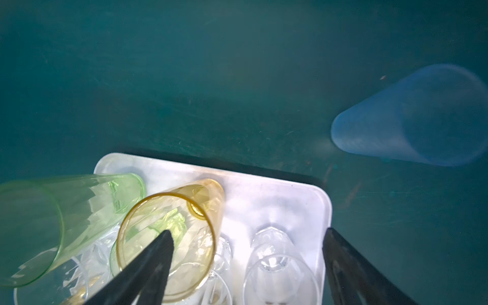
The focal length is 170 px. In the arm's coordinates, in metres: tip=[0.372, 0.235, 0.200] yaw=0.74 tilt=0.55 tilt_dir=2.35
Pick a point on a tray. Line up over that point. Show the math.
Tray: at (265, 201)
Going straight down, the gripper lands at: (247, 189)
Offset right in the picture ≈ 0.030 m
Offset up in the picture ≈ -0.019 m
Picture right, in the arm's axes = (cos(yaw), sin(yaw)) = (cos(0.74), sin(0.74)) = (0.738, 0.674)
Picture up, in the arm's axes = (-sin(yaw), cos(yaw)) = (-0.674, 0.738)
Move = offset right · picture right + offset up · picture up = 0.030 · (0.738, 0.674) + (-0.019) · (-0.674, 0.738) = (0.035, 0.006) m
New position = tip + move = (0.372, 0.235) + (0.035, 0.006) = (0.407, 0.241) m
Length of the move = √(0.035² + 0.006²) = 0.036 m
Lined up already (within 0.02 m)? 0.036 ≥ 0.02, so no
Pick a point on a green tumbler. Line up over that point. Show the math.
Green tumbler: at (60, 212)
Going straight down, the gripper lands at: (247, 189)
Offset right in the picture ≈ -0.157 m
Offset up in the picture ≈ 0.000 m
Picture right, in the arm's axes = (cos(yaw), sin(yaw)) = (cos(0.74), sin(0.74)) = (0.738, 0.674)
Picture up, in the arm's axes = (-sin(yaw), cos(yaw)) = (-0.674, 0.738)
Move = offset right · picture right + offset up · picture up = -0.157 · (0.738, 0.674) + 0.000 · (-0.674, 0.738) = (-0.116, -0.106) m
New position = tip + move = (0.372, 0.235) + (-0.116, -0.106) = (0.256, 0.129) m
Length of the move = √((-0.116)² + (-0.106)²) = 0.157 m
Lined up already (within 0.02 m)? 0.157 ≥ 0.02, so no
